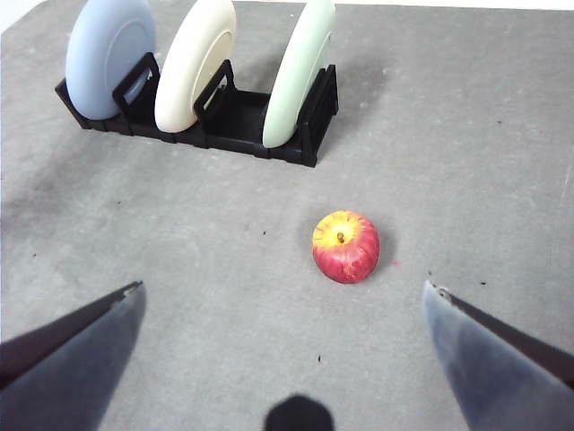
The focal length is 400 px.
How far ahead, along the approach direction, is the apple at [345, 247] from the gripper fingers? Use cm. Round it. 24 cm.
How big is the sideways gap from the hand to the apple at [345, 247], and which way? Use cm. Round it. 5 cm to the right.
